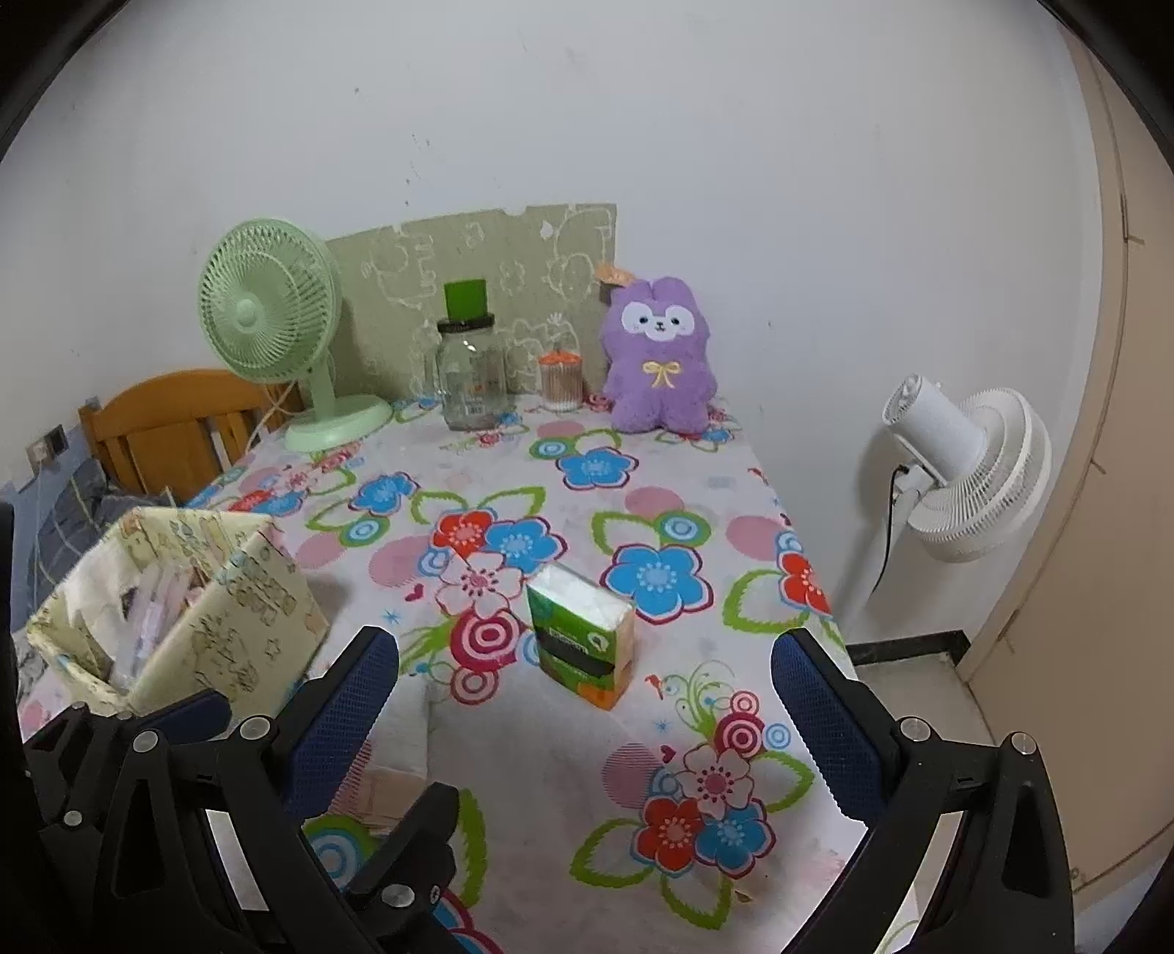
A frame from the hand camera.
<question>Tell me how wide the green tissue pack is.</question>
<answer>6.0 cm</answer>
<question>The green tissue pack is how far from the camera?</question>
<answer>20.0 cm</answer>
